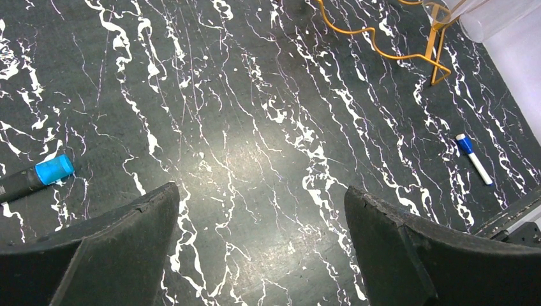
Operator: Would a move to the left bring the gripper in line with the blue cap at 55,169? (Y/N)
Robot: Y
Operator: From the fingertips, how far forward (along the gripper axis) is the blue cap at 55,169? Measure in meters.
Robot: roughly 0.114 m
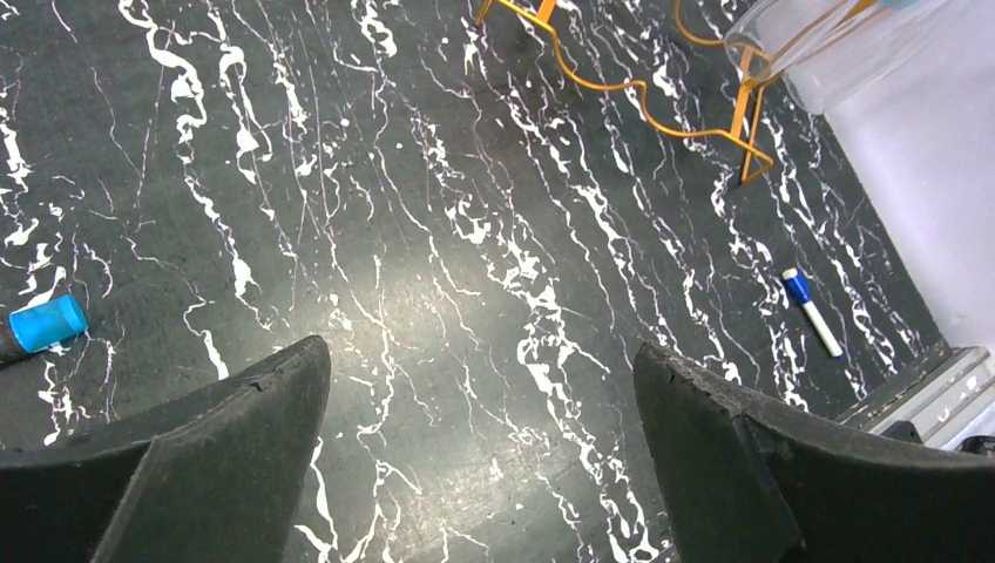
Operator: Would a move to the left bring the gripper in line with the blue cap at 46,323? (Y/N)
Robot: Y
Operator: From the fingertips, how far forward (along the gripper axis) is the blue cap at 46,323? Measure in meters.
Robot: roughly 0.100 m
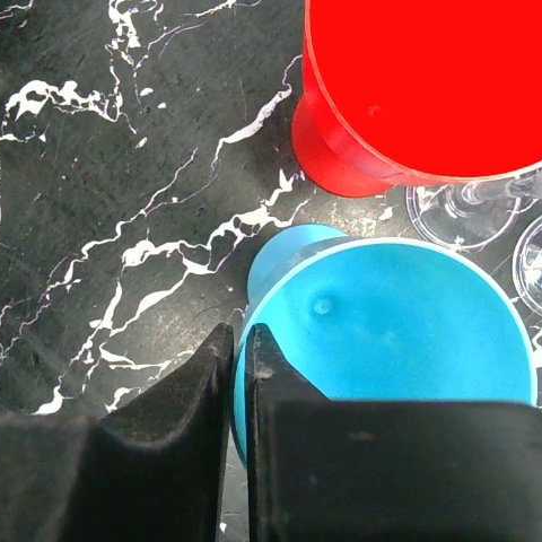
Operator: Would a move to the left bring the gripper in line with the red cup at 510,62? (Y/N)
Robot: N
Operator: From the fingertips, how far forward (along the gripper axis) is the red cup at 510,62? Measure in meters.
Robot: roughly 0.064 m
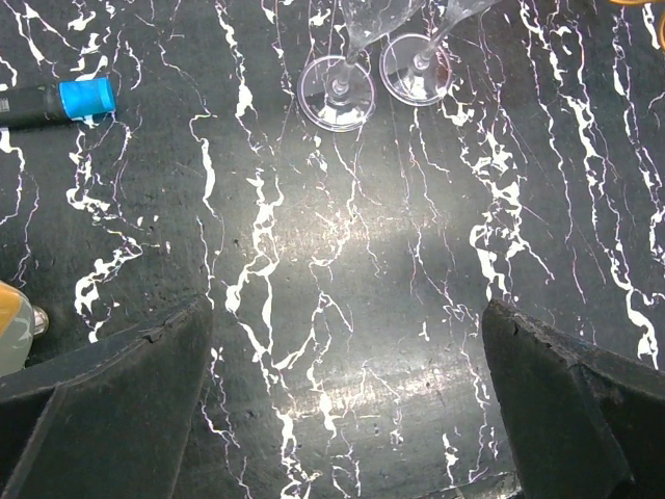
Operator: Would a move to the left bring the gripper in line with the blue cap at 87,96? (Y/N)
Robot: Y
Operator: From the fingertips, how far forward (along the gripper axis) is the blue cap at 87,96? Measure in meters.
Robot: roughly 0.218 m
